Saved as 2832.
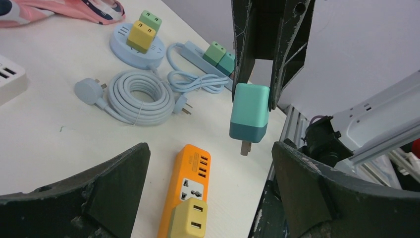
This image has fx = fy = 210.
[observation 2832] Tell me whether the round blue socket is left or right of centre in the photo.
left

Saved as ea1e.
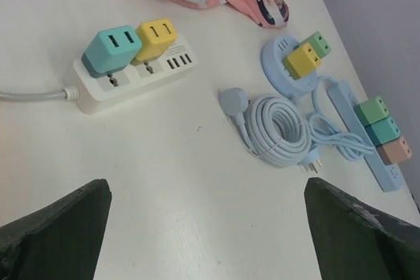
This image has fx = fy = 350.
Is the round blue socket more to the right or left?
right

